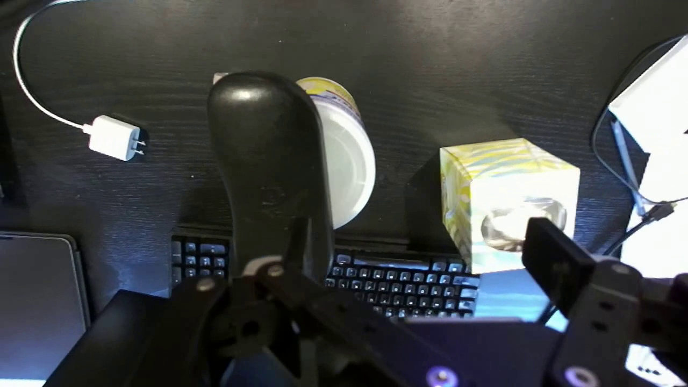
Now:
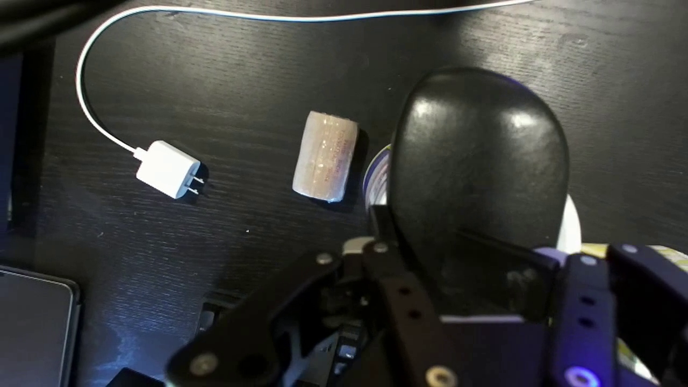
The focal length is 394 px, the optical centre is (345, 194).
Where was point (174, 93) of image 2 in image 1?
[101, 73]
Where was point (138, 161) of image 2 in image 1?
[88, 135]
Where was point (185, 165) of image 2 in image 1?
[126, 132]
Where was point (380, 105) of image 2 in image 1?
[275, 57]
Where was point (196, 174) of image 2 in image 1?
[139, 138]
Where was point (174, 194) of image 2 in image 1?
[124, 157]
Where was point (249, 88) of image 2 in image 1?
[163, 59]
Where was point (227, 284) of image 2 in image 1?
[187, 219]
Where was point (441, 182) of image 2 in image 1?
[242, 150]
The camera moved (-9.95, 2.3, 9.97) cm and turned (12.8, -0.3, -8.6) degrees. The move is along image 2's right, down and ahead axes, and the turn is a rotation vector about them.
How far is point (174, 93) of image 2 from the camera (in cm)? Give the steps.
In image 1: (101, 73)
Lens distortion: small
With the camera's turn undone = (101, 73) rotated by (-12.8, 0.3, 8.6) degrees = (129, 132)
Parallax in x = 129 - 174 = -45 px
Pixels from centre = 129 - 345 = -216 px
Depth = (focal length × move right - pixels from centre × move ahead) / parallax = (394 × (-9.95) - (-216) × 9.97) / (-45) = (-3920.3 - (-2153.52)) / (-45) = -1766.78 / (-45) = 39.3 cm
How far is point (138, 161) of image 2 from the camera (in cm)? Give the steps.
In image 1: (88, 135)
Lens distortion: small
With the camera's turn undone = (88, 135) rotated by (-12.8, 0.3, 8.6) degrees = (101, 186)
Parallax in x = 101 - 138 = -37 px
Pixels from centre = 101 - 345 = -244 px
Depth = (focal length × move right - pixels from centre × move ahead) / parallax = (394 × (-9.95) - (-244) × 9.97) / (-37) = (-3920.3 - (-2432.68)) / (-37) = -1487.62 / (-37) = 40.2 cm
